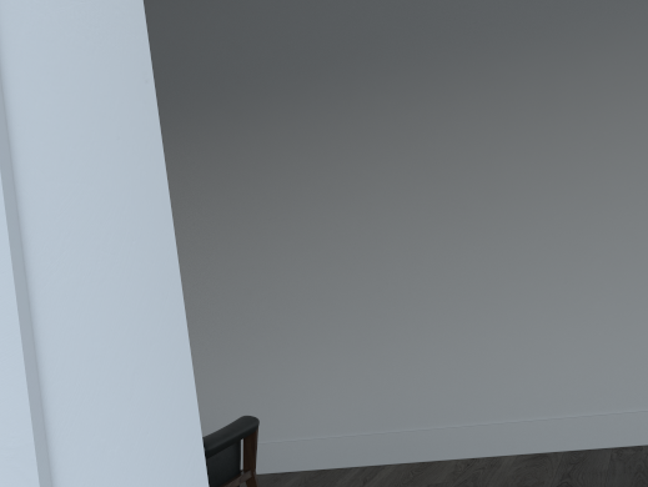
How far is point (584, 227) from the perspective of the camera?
658cm

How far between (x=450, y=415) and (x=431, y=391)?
179 mm

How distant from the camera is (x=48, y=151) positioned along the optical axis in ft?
3.58

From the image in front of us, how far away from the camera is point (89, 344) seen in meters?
1.12

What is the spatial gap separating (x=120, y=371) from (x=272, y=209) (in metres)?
5.97

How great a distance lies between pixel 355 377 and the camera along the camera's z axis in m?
7.02

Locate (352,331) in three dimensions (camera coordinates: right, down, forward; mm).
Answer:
(178, 550, 7015)

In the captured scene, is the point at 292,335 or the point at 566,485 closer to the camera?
the point at 566,485

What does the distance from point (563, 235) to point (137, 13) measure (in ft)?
18.2

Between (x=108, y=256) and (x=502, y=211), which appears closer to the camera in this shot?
(x=108, y=256)

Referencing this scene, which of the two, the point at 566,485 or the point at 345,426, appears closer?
the point at 566,485

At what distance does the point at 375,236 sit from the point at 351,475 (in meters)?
1.46

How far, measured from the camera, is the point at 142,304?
125cm

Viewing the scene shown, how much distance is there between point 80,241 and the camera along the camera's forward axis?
1131mm

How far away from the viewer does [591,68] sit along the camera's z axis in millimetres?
6536

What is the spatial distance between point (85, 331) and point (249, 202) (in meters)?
6.08

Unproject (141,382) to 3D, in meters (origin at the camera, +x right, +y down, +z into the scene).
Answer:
(-0.20, 0.15, 1.22)

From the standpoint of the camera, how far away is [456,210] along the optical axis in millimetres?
6797

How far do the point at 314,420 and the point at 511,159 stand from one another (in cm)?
206

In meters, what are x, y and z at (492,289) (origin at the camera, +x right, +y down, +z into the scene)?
(1.01, 0.27, 6.75)

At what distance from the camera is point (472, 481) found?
20.3 feet

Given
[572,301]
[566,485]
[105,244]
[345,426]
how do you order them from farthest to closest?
[345,426] → [572,301] → [566,485] → [105,244]

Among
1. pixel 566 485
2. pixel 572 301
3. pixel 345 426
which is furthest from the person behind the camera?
pixel 345 426
